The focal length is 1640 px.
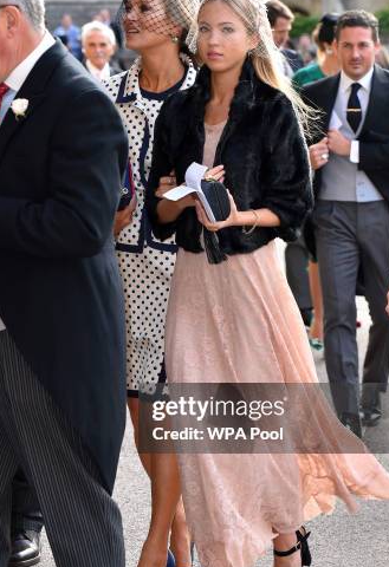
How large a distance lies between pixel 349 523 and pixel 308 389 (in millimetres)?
1251

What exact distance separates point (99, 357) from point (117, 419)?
7.4 inches

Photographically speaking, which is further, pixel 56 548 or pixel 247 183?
pixel 247 183

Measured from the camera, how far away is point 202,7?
17.6 feet

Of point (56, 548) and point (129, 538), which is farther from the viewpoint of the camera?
point (129, 538)

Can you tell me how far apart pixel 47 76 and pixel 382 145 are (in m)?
4.02

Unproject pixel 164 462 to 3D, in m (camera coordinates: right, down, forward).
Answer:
(-0.10, 0.61, 5.54)

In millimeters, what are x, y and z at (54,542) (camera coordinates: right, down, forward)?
(-365, 678, 4270)

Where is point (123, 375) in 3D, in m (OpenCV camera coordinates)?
(-0.19, 0.25, 4.41)

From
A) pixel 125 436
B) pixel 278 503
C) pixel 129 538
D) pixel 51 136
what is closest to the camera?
pixel 51 136

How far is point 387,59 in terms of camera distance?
51.6 ft

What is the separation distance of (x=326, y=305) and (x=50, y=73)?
4.07 m

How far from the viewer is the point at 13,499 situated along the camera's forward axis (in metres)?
5.77

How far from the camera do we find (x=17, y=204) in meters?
4.13

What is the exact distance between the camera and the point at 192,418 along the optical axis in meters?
5.28

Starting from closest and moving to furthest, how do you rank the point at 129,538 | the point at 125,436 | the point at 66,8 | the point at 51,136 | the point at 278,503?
the point at 51,136, the point at 278,503, the point at 129,538, the point at 125,436, the point at 66,8

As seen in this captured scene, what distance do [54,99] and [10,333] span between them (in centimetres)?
61

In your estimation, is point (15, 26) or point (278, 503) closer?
point (15, 26)

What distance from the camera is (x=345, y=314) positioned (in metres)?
8.04

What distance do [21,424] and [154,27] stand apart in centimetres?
193

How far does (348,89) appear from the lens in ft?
27.0

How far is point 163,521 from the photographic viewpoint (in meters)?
5.50

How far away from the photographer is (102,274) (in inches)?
170
